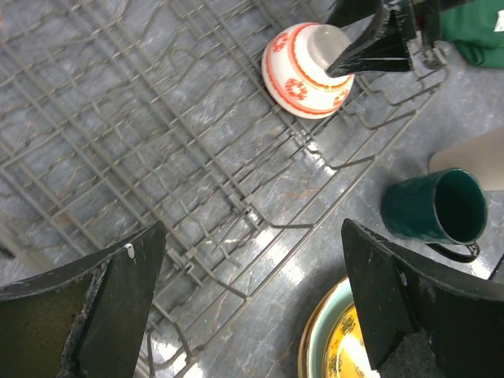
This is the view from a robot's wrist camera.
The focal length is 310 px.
If the robot kept only the right half of the image, would the glossy dark green mug still be visible?
A) no
B) yes
Answer: B
If you rotated this photo by 180 degrees, would the glossy dark green mug be the lower of the two, compared with the tall beige cup?
A) yes
B) no
Answer: B
Should the camera swing right or left to bring the glossy dark green mug toward the centre of the view?
A) right
B) left
Answer: A
If a tool sits on the left side of the tall beige cup in the camera's view and pushes it sideways, will the tall beige cup move away from the gripper?
A) no
B) yes
Answer: B
If the right half of the photo were blacked out, could you still see the tall beige cup?
A) yes
B) no
Answer: B
